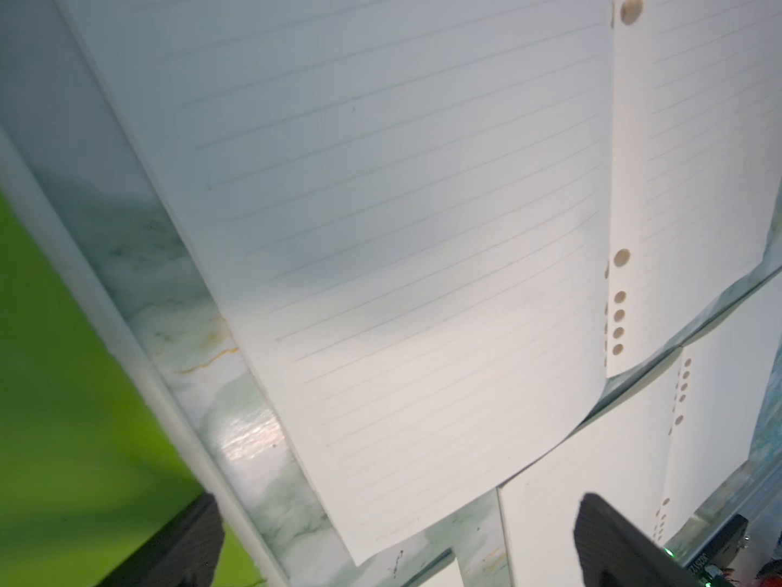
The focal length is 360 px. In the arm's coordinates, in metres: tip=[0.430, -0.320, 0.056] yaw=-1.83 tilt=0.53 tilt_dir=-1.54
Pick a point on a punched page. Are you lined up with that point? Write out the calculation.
Punched page: at (712, 62)
Going straight down, the gripper lands at: (338, 434)
Gap right in the image ≈ 0.169 m
Gap up in the image ≈ 0.120 m
Image right, in the arm's axes = (cos(yaw), sin(yaw)) = (cos(-1.83), sin(-1.83)) = (-0.256, -0.967)
Image up, in the arm's axes = (-sin(yaw), cos(yaw)) = (0.967, -0.256)
Move = gap right * image right + gap up * image up = 0.169 * (-0.256, -0.967) + 0.120 * (0.967, -0.256) = (0.073, -0.194) m
Target = tip + move = (0.430, -0.320) + (0.073, -0.194) = (0.503, -0.514) m
Distance to move = sqrt(0.073^2 + (-0.194)^2) = 0.207 m
Lined up (within 0.02 m)? 0.207 >= 0.02, so no
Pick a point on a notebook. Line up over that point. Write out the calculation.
Notebook: at (462, 207)
Going straight down, the gripper lands at: (338, 434)
Gap right in the image ≈ 0.044 m
Gap up in the image ≈ 0.070 m
Image right, in the arm's axes = (cos(yaw), sin(yaw)) = (cos(-1.83), sin(-1.83)) = (-0.256, -0.967)
Image up, in the arm's axes = (-sin(yaw), cos(yaw)) = (0.967, -0.256)
Move = gap right * image right + gap up * image up = 0.044 * (-0.256, -0.967) + 0.070 * (0.967, -0.256) = (0.056, -0.060) m
Target = tip + move = (0.430, -0.320) + (0.056, -0.060) = (0.486, -0.380) m
Distance to move = sqrt(0.056^2 + (-0.060)^2) = 0.082 m
Lined up already (within 0.02 m)? 0.082 >= 0.02, so no
